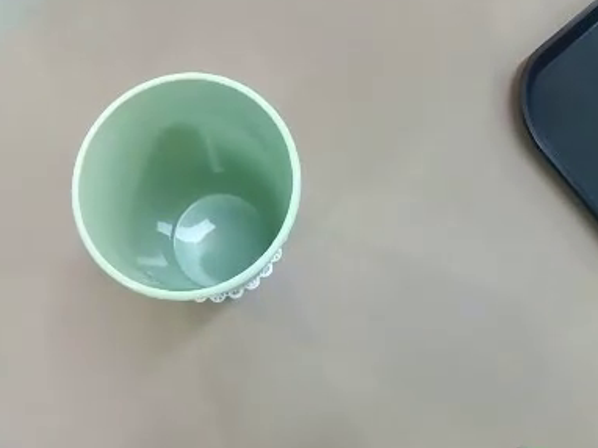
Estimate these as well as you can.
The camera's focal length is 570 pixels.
pixel x=2, y=126 depth estimate: 34.5 cm
measured depth of pixel x=204, y=198: 34.8 cm
camera depth of pixel x=576, y=0: 42.2 cm
pixel x=320, y=362 camera depth: 33.8 cm
d(pixel x=2, y=126, pixel x=542, y=346): 39.5 cm
